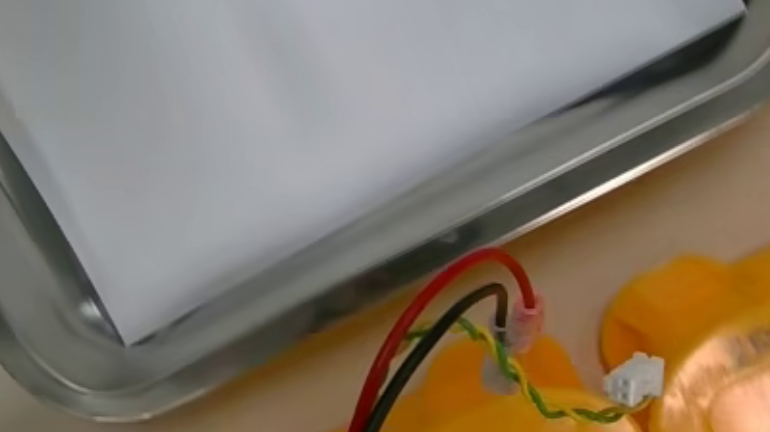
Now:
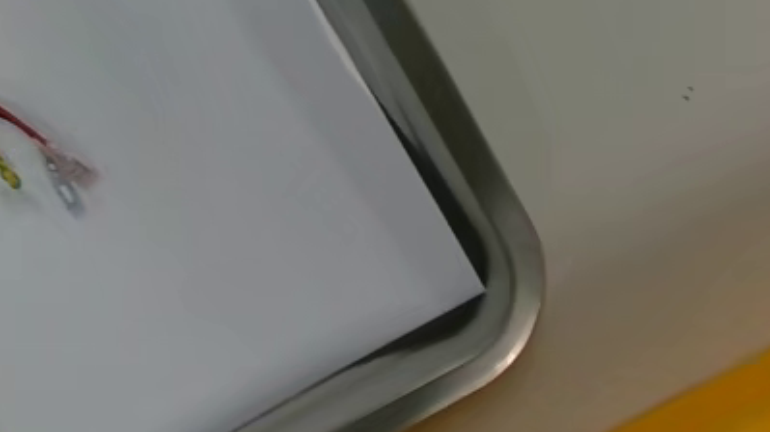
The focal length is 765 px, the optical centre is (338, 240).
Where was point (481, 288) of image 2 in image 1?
[742, 9]
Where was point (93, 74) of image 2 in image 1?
out of view
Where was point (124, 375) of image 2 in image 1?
[298, 116]
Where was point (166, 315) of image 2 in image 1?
[352, 44]
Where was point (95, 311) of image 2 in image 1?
[267, 38]
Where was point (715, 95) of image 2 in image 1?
out of view
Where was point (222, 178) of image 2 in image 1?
out of view
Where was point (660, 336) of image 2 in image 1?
out of view
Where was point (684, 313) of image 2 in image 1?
out of view
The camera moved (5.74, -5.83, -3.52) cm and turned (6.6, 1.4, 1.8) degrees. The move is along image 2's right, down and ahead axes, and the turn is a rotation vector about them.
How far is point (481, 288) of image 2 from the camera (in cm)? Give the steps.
Match in image 1: (742, 9)
Lens distortion: small
Corrected for the turn = (742, 9) rotated by (-6.6, -1.4, -1.8) degrees = (702, 93)
Shift in x = 702 − 481 = 221 px
Pixels from centre = 702 − 338 = 364 px
Depth = (focal length × move right − pixels from centre × move ahead) ÷ shift = (765 × 5.74 − 364 × (-3.52)) ÷ 221 = (4391.1 − (-1281.28)) ÷ 221 = 5672.38 ÷ 221 = 25.7 cm
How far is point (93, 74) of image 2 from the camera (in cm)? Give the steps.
Match in image 1: out of view, so can't triangulate
Depth by eye ≈ 25.9 cm
